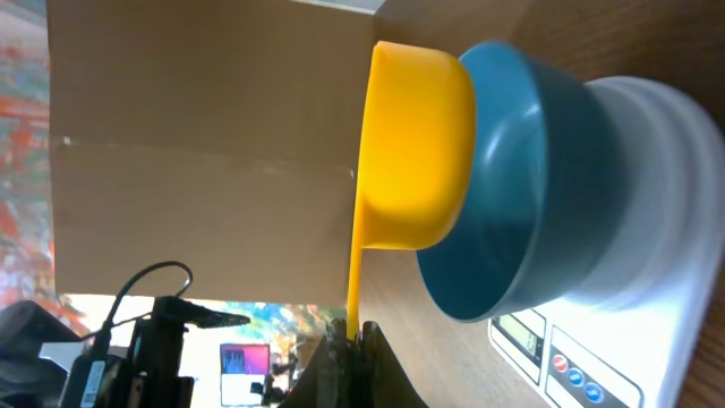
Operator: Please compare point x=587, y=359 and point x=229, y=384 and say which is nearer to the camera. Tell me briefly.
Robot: It looks like point x=587, y=359 is nearer.
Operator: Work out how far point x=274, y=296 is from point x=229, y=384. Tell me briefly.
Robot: Roughly 1727 millimetres in a straight line.
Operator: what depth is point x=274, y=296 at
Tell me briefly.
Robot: Its depth is about 1067 millimetres.
